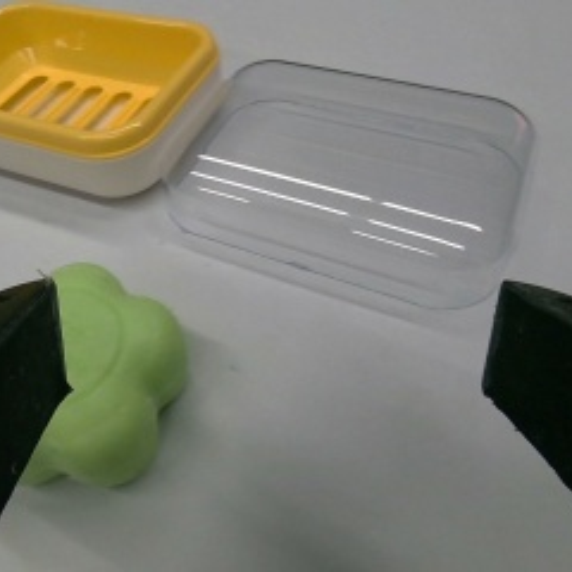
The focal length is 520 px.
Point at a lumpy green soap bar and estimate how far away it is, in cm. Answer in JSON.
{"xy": [125, 346], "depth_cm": 13.7}
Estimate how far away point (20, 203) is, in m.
0.226
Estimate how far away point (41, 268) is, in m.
0.202
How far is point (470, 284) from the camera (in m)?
0.180
